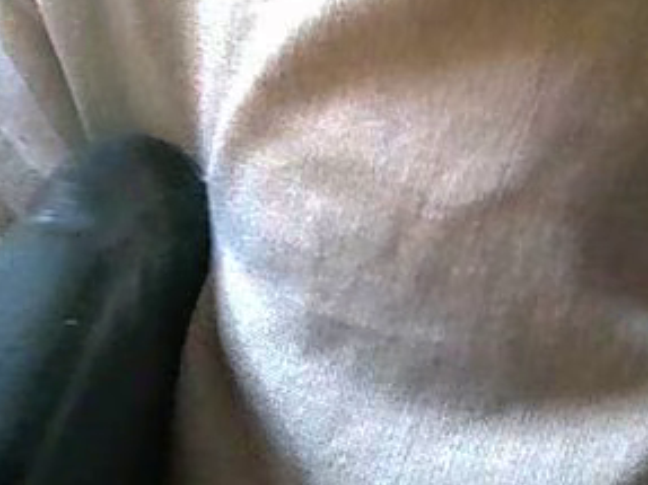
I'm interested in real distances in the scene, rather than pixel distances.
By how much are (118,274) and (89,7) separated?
28 mm

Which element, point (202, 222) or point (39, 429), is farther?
point (202, 222)

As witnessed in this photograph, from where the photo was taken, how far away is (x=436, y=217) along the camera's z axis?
0.218 feet

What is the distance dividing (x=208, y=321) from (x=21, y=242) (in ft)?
0.054

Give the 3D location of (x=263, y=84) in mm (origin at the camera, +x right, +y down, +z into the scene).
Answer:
(-4, -12, 70)

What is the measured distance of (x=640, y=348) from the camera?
69mm

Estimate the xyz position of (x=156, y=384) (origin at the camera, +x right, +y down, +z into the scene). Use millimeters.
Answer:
(-13, 12, 75)

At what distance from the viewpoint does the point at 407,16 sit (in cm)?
6.3

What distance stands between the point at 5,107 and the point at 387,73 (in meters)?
0.044

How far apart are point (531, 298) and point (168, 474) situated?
0.035 meters

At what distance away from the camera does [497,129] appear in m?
0.063

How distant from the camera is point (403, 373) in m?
0.072

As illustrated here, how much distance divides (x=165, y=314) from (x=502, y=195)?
0.095 feet

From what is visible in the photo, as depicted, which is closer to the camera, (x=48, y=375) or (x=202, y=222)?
(x=48, y=375)

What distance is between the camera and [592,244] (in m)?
0.067

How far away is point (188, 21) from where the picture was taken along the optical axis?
0.078 metres

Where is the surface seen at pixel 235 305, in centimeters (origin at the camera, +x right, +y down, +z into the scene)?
(-0.7, 0.5, 7.7)

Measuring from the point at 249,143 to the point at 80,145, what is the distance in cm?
2.5

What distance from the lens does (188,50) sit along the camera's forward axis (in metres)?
0.080

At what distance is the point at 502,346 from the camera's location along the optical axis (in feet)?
0.226
